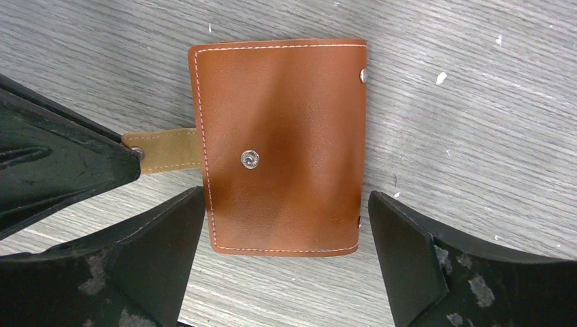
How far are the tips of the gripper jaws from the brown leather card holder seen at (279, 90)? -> Approximately 5.3 cm.
